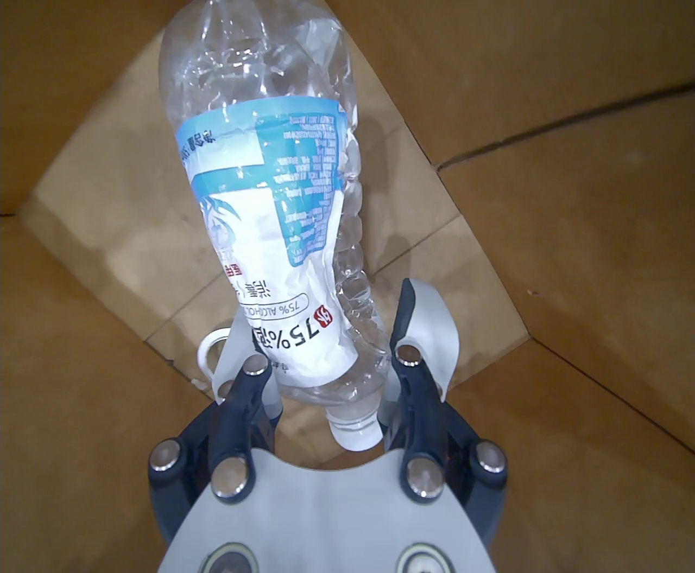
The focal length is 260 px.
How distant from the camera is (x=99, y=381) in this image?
0.491 feet

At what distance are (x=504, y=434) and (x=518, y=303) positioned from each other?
0.080m

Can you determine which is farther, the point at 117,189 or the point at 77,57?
the point at 117,189

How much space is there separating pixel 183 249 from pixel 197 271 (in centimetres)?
1.7

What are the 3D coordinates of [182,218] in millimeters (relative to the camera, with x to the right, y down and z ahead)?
(-98, -43, 161)

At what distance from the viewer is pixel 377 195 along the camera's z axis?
161mm

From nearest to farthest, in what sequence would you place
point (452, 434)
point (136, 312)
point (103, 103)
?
1. point (452, 434)
2. point (103, 103)
3. point (136, 312)

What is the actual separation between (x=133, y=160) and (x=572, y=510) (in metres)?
0.284

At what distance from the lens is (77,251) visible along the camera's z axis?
6.51 inches

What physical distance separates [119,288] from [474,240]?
0.238 meters

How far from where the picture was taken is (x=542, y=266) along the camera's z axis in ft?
0.365

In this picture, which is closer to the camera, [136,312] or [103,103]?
[103,103]

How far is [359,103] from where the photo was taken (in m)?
0.143

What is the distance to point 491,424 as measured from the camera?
163 millimetres

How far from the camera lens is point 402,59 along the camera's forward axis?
0.105 metres

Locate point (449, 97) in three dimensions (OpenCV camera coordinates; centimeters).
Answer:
(4.0, -7.0, 9.3)

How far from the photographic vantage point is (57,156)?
0.145 meters

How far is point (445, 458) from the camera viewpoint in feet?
0.210

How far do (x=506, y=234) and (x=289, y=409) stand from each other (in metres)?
0.194

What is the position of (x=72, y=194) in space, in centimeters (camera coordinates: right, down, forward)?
(-16.6, -5.9, 15.4)

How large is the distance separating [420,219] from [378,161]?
0.146ft

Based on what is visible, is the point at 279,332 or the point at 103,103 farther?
the point at 103,103

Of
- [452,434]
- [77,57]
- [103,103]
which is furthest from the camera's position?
[103,103]
